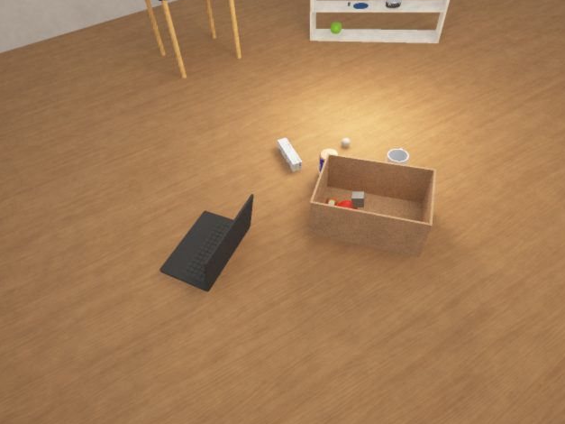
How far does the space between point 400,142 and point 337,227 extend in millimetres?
633

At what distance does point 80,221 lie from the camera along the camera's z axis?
1.464 metres

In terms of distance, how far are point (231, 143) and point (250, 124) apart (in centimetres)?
16.6

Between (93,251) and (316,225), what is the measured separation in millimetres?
849

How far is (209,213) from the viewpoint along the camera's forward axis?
1.441m

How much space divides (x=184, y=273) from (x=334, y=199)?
61.5cm

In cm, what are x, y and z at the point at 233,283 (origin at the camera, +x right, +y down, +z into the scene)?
(-16.6, 24.3, 123.9)

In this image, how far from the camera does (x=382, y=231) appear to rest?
1.235 meters

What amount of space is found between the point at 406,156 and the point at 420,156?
14.5cm

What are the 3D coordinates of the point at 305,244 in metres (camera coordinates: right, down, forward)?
(0.080, 0.115, 1.335)

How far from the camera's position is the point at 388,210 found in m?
1.416

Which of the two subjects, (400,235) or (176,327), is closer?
(176,327)

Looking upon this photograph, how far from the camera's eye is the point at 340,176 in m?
1.455

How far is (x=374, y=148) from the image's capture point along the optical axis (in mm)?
1663

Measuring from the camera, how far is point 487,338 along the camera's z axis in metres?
1.085

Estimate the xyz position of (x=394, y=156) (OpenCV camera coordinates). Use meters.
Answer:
(0.456, -0.227, 1.542)

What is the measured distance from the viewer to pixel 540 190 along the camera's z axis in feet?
4.747

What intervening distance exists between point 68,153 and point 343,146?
52.99 inches

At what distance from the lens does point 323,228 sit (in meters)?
1.317
